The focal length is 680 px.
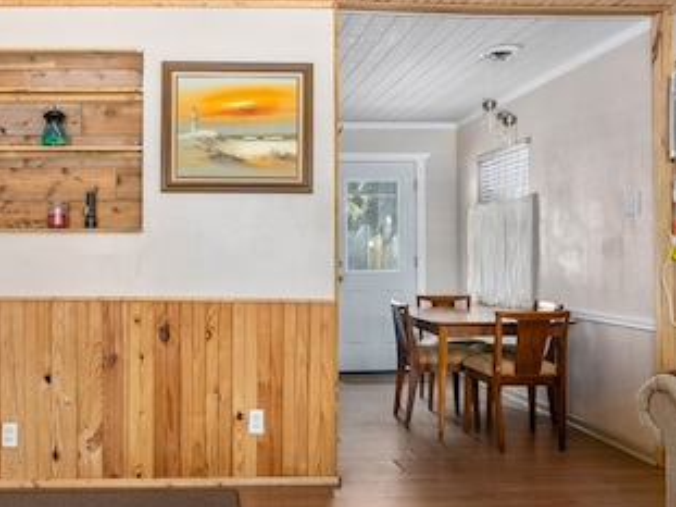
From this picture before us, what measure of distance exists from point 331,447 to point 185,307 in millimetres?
1048

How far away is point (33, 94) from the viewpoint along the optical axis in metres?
3.35

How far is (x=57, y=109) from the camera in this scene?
347cm

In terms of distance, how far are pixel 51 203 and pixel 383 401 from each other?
3.20 m

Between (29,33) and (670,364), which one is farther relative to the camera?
(670,364)

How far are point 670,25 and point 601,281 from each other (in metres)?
1.63

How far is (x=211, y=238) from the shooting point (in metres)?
3.50

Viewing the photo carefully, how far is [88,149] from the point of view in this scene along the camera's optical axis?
3337mm

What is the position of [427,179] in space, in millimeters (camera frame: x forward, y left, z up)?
(7088, -849, 748)

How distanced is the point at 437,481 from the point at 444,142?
4.21 metres

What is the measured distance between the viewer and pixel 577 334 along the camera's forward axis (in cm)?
498

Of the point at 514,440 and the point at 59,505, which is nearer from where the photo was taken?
the point at 59,505

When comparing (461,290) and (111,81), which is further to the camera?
(461,290)

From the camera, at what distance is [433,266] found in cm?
708

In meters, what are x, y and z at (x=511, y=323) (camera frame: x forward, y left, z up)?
(4.53, -1.06, -0.44)

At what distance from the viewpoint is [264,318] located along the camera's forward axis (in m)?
3.51

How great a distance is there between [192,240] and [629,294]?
2692 millimetres

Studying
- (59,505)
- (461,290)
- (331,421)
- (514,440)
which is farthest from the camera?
(461,290)

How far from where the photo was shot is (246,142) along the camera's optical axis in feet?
11.5

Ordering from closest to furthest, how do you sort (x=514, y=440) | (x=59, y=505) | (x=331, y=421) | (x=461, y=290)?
(x=59, y=505), (x=331, y=421), (x=514, y=440), (x=461, y=290)

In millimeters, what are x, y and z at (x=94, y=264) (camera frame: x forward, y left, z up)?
(3374, 1277, -58)

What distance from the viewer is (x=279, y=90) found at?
139 inches

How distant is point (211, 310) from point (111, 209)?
789 millimetres
